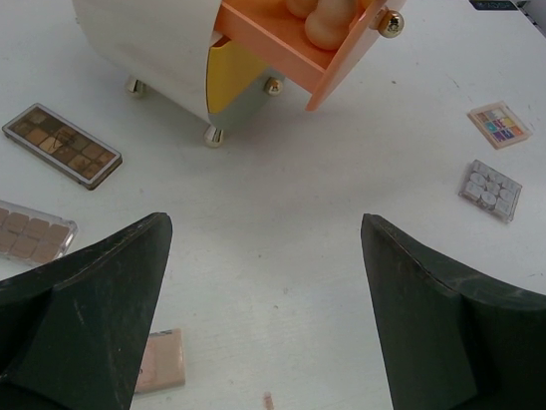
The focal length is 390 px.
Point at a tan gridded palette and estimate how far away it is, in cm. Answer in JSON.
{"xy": [39, 130], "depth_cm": 44.4}
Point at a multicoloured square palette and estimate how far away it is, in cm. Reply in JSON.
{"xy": [497, 122], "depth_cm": 59.5}
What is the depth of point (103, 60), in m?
0.527
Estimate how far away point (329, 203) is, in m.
0.468
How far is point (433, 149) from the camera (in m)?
0.544
